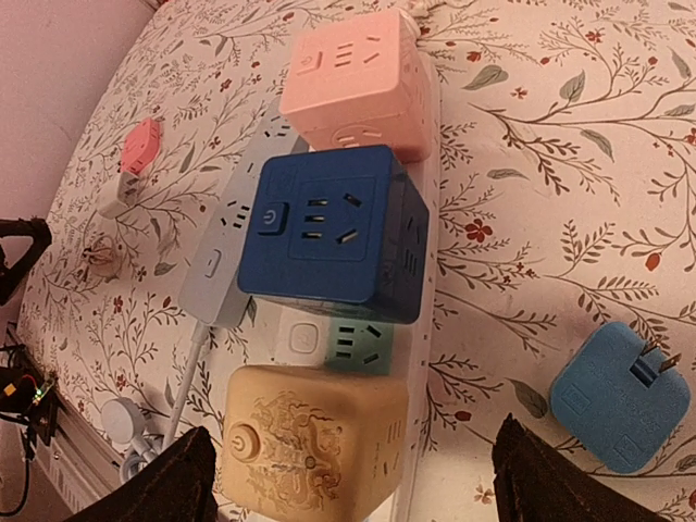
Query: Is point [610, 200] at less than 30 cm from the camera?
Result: Yes.
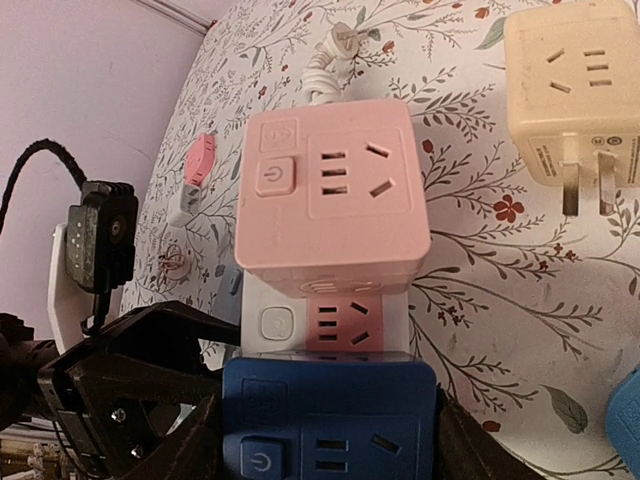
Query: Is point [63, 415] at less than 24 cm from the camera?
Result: Yes.
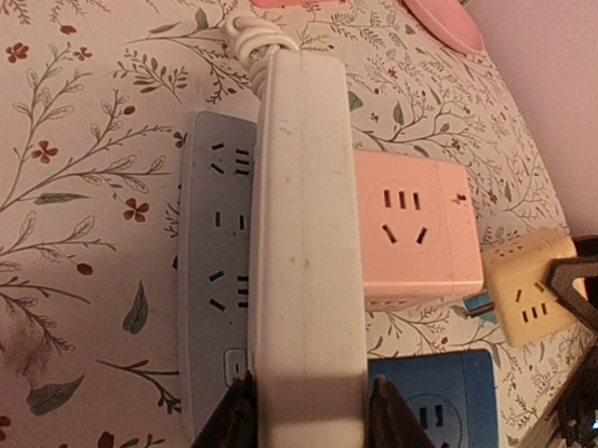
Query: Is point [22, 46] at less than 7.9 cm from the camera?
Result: No.
